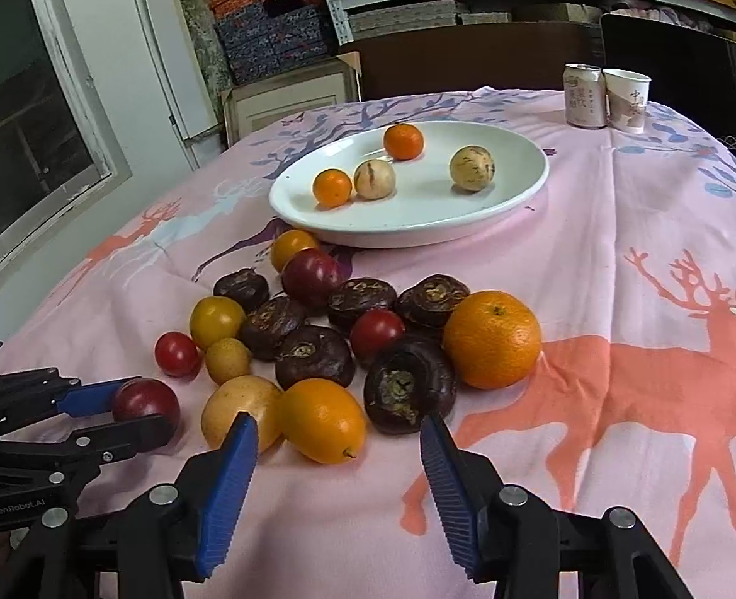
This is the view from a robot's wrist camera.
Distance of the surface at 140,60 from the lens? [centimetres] Roughly 113.5 centimetres.
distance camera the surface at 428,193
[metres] Roughly 0.339 metres.
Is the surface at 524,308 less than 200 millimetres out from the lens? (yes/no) Yes.
